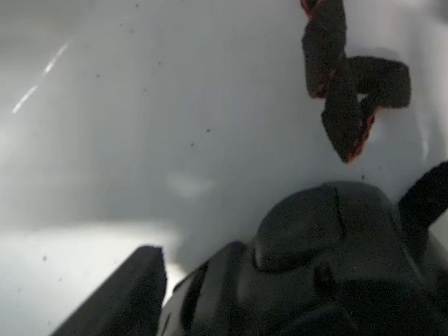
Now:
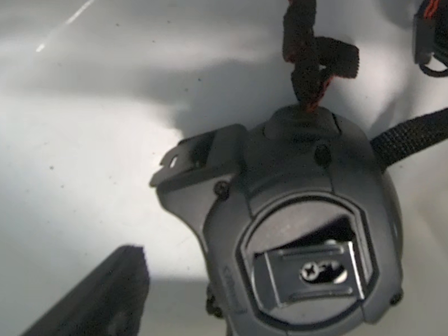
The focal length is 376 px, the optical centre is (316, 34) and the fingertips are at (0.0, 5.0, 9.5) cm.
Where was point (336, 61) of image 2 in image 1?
[380, 87]
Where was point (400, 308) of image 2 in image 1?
out of view
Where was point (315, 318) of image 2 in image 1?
out of view
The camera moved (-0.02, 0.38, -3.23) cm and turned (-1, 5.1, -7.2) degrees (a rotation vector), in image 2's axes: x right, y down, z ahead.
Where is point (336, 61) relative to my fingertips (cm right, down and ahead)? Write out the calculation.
Match in image 1: (380, 87)
Lens distortion: small
With the camera's turn undone = (380, 87) rotated by (1, -5.1, 7.2) degrees = (339, 85)
Parallax in y = 85 - 61 = 24 px
Pixels from centre = 85 - 34 = 51 px
Depth = (focal length × move down - pixels from centre × move ahead) / parallax = (376 × 0.38 - 51 × (-3.23)) / 24 = (142.88 - (-164.73)) / 24 = 307.61 / 24 = 12.8 cm
Right of the camera = (x - centre x) × depth / focal length = (336 - 316) × 12.8 / 376 = 0.7 cm
Down from the camera = (y - centre y) × depth / focal length = (61 - 34) × 12.8 / 376 = 0.9 cm
Offset = (right, down, depth) - fingertips = (0.7, 0.9, 12.8) - (0.0, 5.0, 9.5) = (0.7, -4.1, 3.3) cm
Would the fingertips close on that exact spot? no
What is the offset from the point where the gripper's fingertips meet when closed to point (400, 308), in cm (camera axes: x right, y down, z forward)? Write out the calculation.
Match in image 1: out of view, so can't triangulate
Estimated depth ≈ 13.7 cm
Right of the camera ≈ 3.1 cm
Down from the camera ≈ 9.3 cm
Offset = (right, down, depth) - fingertips = (3.1, 9.3, 13.7) - (0.0, 5.0, 9.5) = (3.1, 4.3, 4.2) cm
Would the fingertips close on that exact spot? no
